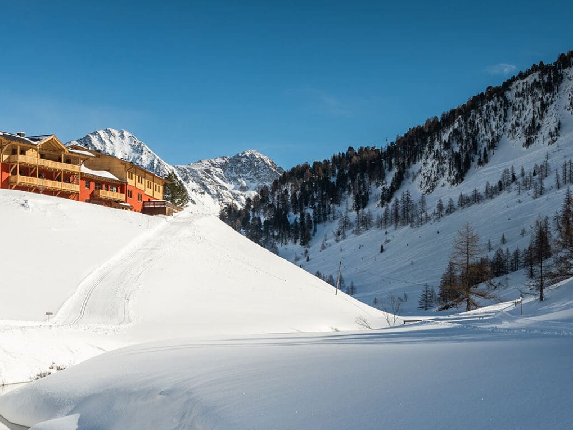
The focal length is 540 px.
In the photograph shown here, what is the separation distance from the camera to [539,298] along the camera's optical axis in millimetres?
52399

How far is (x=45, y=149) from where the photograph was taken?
6270cm

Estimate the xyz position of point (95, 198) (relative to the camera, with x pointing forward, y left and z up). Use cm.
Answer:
(6774, 2468, 208)

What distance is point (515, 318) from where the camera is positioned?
40.0 m

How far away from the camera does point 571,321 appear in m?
31.7

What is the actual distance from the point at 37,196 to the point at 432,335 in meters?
44.5

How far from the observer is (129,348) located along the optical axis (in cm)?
2427

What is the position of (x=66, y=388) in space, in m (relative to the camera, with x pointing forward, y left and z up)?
(17.60, 7.42, -5.81)

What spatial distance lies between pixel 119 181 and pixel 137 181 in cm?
554

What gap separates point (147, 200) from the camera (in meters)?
77.8

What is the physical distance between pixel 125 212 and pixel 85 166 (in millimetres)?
18723

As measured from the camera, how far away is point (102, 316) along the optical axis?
32.7 metres

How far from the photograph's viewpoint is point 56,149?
6365cm

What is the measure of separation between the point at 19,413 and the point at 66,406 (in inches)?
81.5

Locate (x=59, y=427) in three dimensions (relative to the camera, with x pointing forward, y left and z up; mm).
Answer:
(15124, 6597, -6139)

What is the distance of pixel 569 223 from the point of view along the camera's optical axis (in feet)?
230
